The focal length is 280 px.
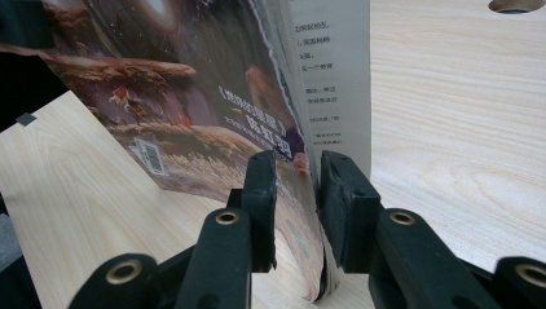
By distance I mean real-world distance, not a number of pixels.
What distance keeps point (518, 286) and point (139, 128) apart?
0.210 metres

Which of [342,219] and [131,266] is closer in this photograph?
[131,266]

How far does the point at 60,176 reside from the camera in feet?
1.025

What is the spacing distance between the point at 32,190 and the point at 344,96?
354mm

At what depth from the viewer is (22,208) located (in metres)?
0.290

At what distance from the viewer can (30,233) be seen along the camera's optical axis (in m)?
0.263

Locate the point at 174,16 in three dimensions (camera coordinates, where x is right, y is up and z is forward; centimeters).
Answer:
(-3.3, 4.6, 9.2)

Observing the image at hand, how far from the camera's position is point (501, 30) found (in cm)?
28.9

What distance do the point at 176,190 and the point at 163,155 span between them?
4.6 centimetres

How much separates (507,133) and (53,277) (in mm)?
365

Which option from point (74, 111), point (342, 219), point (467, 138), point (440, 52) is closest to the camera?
point (342, 219)

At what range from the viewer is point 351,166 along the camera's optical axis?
0.297 ft

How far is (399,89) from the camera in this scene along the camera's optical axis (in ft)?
0.877

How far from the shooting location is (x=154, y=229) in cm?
22.8

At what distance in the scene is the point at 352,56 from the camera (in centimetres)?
11.9

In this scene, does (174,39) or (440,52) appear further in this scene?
(440,52)

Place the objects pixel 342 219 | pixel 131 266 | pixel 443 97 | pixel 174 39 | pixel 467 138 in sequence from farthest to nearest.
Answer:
pixel 443 97 > pixel 467 138 > pixel 174 39 > pixel 342 219 > pixel 131 266

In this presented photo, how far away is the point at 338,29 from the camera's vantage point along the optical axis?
0.112 metres

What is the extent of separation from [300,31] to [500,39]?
11.07 inches

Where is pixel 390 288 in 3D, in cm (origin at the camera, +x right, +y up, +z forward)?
(2.9, -3.4, 7.0)

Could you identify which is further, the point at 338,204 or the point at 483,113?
the point at 483,113

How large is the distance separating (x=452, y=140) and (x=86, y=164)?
0.363 meters

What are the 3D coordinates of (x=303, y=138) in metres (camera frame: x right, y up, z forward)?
(0.009, 0.005, 0.084)
